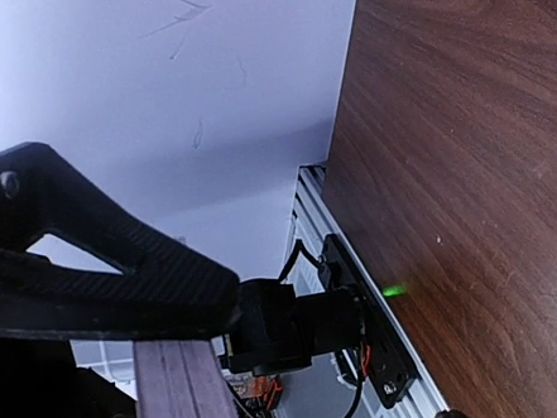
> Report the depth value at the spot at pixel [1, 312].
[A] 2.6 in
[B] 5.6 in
A
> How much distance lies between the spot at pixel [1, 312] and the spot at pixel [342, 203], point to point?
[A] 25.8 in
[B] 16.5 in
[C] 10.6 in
B
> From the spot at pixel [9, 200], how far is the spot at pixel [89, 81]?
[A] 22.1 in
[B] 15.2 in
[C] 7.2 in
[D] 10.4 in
B
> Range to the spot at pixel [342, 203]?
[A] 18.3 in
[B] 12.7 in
A
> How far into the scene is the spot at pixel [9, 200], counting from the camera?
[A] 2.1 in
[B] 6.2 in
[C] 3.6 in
C
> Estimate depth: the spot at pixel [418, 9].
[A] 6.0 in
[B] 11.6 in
B
